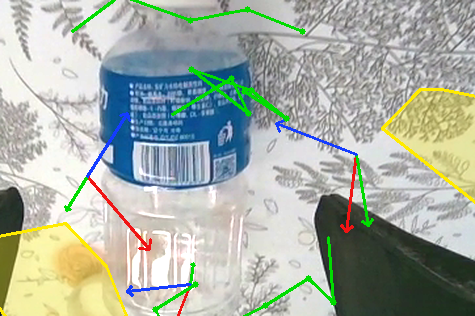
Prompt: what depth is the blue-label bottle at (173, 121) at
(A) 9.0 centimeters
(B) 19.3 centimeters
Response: B

